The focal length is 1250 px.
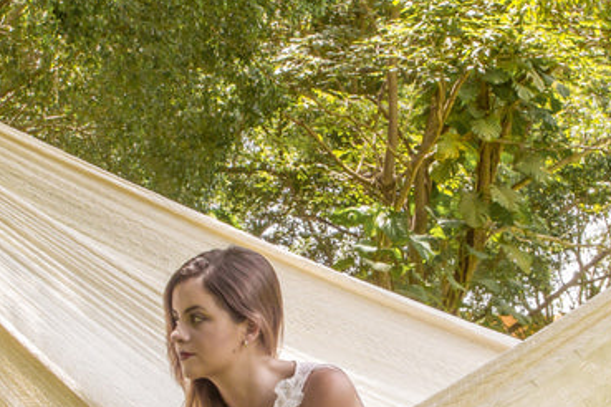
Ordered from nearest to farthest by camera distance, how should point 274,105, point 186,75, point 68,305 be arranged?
point 68,305, point 186,75, point 274,105

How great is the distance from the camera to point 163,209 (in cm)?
272

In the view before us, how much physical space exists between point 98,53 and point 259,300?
3.11m

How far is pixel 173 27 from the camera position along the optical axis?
5.20 m

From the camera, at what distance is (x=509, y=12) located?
6.65 metres

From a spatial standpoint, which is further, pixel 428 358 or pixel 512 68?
pixel 512 68

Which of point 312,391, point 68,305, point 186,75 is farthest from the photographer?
point 186,75

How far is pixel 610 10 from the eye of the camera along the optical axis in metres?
5.67

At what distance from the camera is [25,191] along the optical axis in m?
2.65

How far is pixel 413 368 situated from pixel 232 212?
318 inches

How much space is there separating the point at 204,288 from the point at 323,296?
2.21 feet

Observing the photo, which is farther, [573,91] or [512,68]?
[573,91]

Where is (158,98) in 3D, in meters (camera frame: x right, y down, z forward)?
(-0.65, -0.46, 5.64)

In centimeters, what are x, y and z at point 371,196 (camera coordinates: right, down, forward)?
(52, -6, 985)

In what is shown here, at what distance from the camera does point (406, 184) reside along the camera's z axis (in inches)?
280

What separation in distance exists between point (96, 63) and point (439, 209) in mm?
2420

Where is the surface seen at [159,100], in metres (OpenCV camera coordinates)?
(-0.65, -0.46, 5.68)

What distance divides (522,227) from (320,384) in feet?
14.2

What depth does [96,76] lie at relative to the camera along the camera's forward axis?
599cm

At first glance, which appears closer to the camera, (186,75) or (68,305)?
(68,305)

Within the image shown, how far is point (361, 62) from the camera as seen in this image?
8.47 m

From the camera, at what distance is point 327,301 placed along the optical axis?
2.88 metres

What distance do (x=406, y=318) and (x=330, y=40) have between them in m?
6.06
